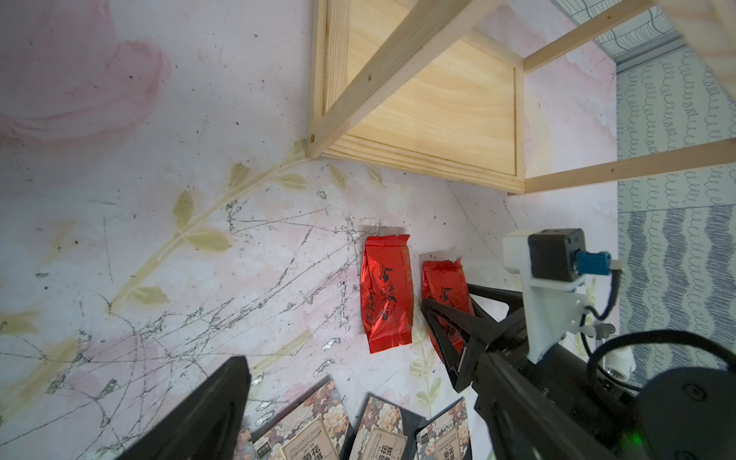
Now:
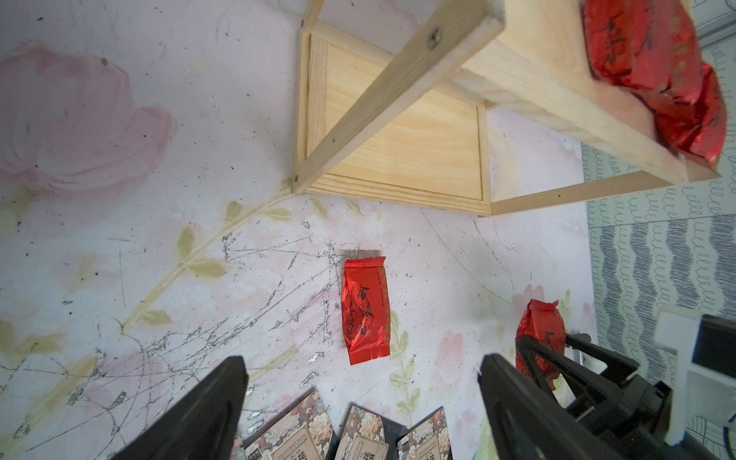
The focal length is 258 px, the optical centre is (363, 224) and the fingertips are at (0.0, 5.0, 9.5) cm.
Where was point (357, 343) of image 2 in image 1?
[377, 329]
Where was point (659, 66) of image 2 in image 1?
out of view
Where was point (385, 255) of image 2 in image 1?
[408, 233]
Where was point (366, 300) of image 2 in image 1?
[388, 282]
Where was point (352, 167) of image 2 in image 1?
[375, 129]
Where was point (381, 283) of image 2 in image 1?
[405, 264]
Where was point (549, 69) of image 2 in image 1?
out of view
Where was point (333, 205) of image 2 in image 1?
[353, 173]
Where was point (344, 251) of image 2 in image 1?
[363, 226]
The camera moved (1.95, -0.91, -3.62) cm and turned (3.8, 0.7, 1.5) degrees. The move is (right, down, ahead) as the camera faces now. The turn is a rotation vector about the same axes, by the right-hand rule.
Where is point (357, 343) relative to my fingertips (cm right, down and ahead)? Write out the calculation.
Same point in image 1: (377, 329)
Lens distortion: small
Corrected for the turn = (377, 329) rotated by (-3.8, -0.7, -1.5) degrees = (377, 349)
Shift in x = 377 - 357 = 20 px
Pixels from centre = 377 - 363 = 14 px
Depth = (focal length * move right - pixels from centre * move ahead) / shift = (258 * 1.95 - 14 * (-3.62)) / 20 = (503.1 - (-50.68)) / 20 = 553.78 / 20 = 27.7 cm
Right of the camera ≈ -0.7 cm
Down from the camera ≈ 12.0 cm
Offset = (right, down, depth) - fingertips = (-0.7, 12.0, 27.7) - (0.0, 5.0, 9.5) = (-0.7, 7.0, 18.2) cm
Is that point where the fingertips would close? no
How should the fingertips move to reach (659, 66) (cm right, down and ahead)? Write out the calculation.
Same point in image 1: out of view, so can't triangulate
Estimated depth ≈ 15.1 cm
Right of the camera ≈ 17.4 cm
Down from the camera ≈ -8.7 cm
Offset = (right, down, depth) - fingertips = (17.4, -8.7, 15.1) - (0.0, 5.0, 9.5) = (17.4, -13.7, 5.6) cm
Is that point where the fingertips would close? no
